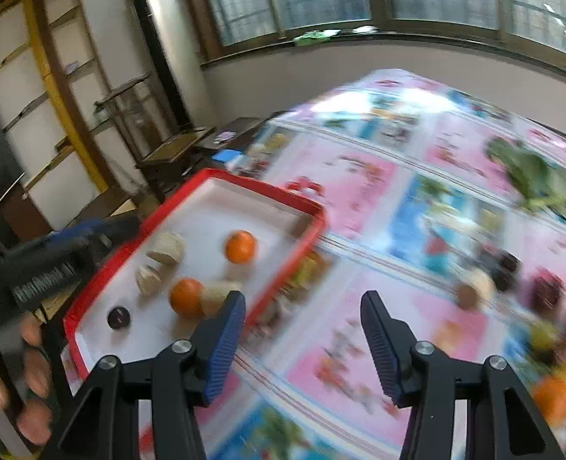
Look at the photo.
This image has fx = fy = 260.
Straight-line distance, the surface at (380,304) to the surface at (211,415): 16.3cm.
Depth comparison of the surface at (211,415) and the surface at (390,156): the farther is the surface at (390,156).
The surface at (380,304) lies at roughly 10.2cm from the camera.
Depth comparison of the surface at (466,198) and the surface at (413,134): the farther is the surface at (413,134).
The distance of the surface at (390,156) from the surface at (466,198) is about 10.9cm.
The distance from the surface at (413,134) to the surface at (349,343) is 28.3cm.
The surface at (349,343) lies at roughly 18.4cm from the camera.
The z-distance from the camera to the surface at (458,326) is 16.3cm.
